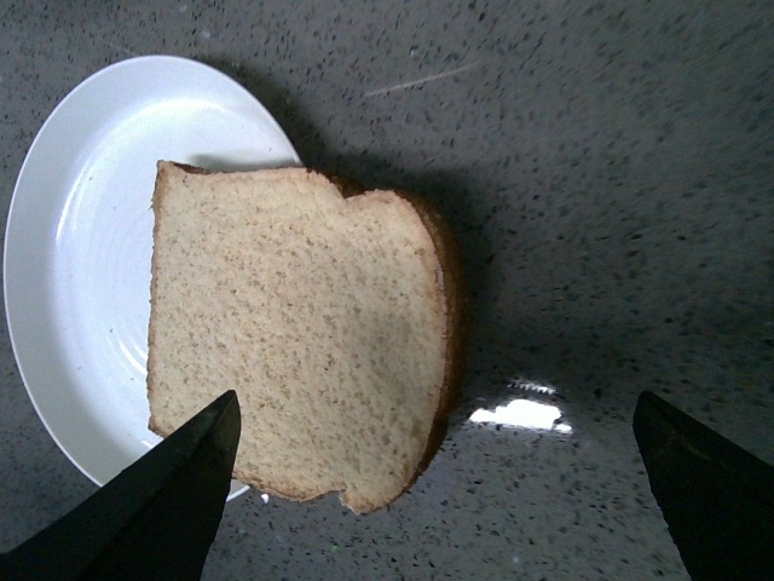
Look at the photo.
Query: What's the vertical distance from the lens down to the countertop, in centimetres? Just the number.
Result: 15.7
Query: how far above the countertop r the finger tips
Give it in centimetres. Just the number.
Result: 6.3
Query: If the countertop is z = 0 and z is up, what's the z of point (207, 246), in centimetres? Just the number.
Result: 2.6
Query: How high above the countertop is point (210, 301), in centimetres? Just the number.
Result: 2.6
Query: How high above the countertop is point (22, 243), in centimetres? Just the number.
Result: 1.6
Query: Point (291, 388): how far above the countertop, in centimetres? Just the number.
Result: 3.2
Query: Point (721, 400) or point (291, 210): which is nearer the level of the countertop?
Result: point (721, 400)
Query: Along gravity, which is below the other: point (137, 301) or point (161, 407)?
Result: point (137, 301)
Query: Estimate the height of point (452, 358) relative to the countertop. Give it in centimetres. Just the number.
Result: 3.7
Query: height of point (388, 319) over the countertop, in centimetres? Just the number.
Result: 3.6
